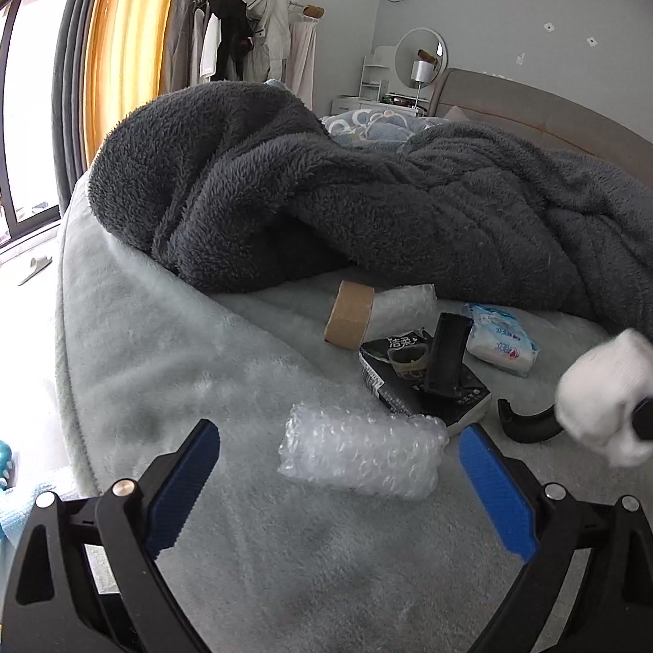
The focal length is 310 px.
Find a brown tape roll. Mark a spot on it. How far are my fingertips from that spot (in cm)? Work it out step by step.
Where the fingertips would meet: at (336, 418), depth ~ 13.1 cm
Brown tape roll: at (350, 320), depth ~ 17.7 cm
Forward = object depth - fingertip depth = 17.7 - 13.1 = 4.6 cm
Right of the fingertips ~ 0.8 cm
Down from the fingertips ~ -4.4 cm
Straight-line distance = sqrt(forward**2 + right**2 + down**2) = sqrt(4.6**2 + 0.8**2 + (-4.4)**2) = 6.4 cm
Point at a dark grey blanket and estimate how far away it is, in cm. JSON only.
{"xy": [391, 203], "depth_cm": 21.5}
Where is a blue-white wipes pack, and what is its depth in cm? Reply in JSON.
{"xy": [502, 341], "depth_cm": 19.9}
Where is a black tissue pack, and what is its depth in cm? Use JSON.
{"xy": [421, 376], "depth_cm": 17.3}
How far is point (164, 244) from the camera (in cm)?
22.4
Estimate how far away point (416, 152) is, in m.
0.35
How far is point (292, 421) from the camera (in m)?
0.12
